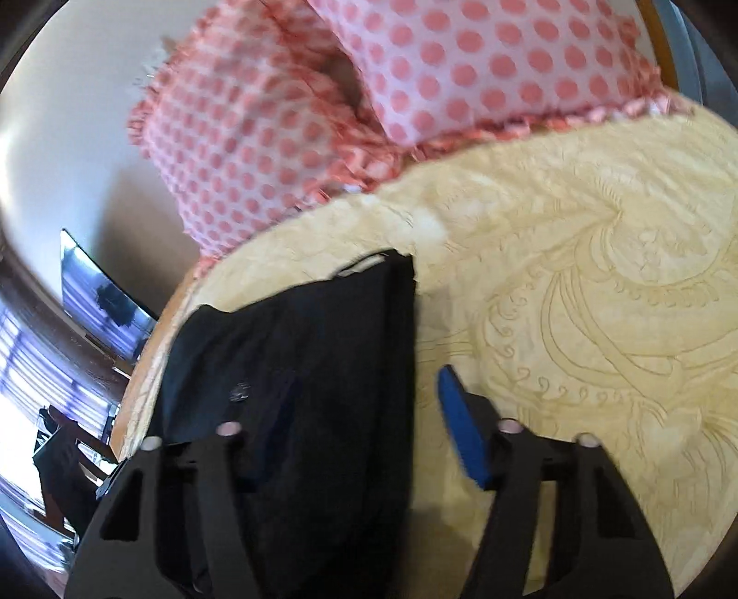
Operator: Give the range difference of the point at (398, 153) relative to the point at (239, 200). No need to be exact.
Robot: -10 cm.
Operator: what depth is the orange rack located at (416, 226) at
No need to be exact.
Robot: There isn't an orange rack in this view.
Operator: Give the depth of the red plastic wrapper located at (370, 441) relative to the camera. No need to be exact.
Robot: There isn't a red plastic wrapper in this view.
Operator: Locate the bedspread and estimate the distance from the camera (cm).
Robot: (600, 300), 10 cm
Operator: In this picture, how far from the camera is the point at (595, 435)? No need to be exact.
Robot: 7 cm.
